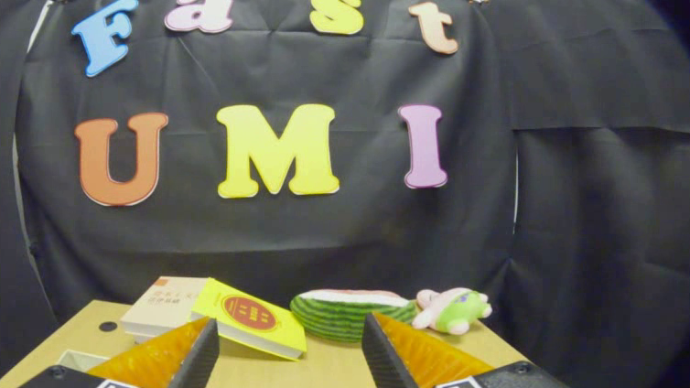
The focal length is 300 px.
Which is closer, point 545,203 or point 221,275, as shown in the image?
point 221,275

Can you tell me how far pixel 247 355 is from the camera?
558mm

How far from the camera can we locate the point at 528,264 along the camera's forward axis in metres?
0.981

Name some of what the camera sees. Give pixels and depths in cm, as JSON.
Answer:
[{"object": "yellow book", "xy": [251, 317], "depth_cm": 58.1}, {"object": "watermelon-slice plush", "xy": [347, 312], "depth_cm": 60.9}, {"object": "white book", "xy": [164, 306], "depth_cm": 53.5}, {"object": "small green-and-pink plush toy", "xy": [453, 310], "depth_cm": 64.5}]

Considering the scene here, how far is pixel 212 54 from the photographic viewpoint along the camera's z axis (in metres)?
0.798

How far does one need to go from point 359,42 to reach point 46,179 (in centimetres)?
120.8

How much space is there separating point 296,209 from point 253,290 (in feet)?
1.051

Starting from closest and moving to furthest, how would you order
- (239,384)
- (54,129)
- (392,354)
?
(392,354)
(239,384)
(54,129)

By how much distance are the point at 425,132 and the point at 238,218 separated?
677 millimetres

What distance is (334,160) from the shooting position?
91.5cm

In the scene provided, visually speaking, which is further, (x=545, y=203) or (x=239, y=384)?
(x=545, y=203)

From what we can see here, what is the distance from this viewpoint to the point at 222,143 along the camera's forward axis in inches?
32.43

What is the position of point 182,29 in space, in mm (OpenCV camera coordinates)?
(-509, -659, 763)

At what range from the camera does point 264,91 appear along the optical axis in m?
0.852

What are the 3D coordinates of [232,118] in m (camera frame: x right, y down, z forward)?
(-0.326, -0.265, 0.828)

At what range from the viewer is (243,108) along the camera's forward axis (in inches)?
32.90

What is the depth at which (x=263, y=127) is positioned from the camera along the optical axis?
855 mm

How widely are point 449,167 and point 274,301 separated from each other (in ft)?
2.563
